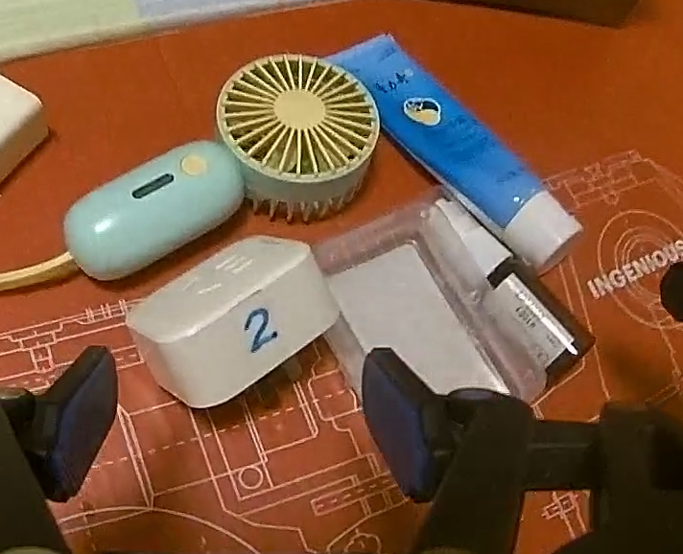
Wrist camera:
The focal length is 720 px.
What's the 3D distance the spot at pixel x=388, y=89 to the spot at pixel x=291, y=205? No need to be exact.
9 centimeters

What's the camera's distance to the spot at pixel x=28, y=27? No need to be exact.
30 centimeters

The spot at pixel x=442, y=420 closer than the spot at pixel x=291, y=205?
yes

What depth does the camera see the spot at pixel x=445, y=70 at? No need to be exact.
34 centimeters

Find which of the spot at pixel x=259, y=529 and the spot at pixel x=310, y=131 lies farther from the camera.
the spot at pixel x=310, y=131

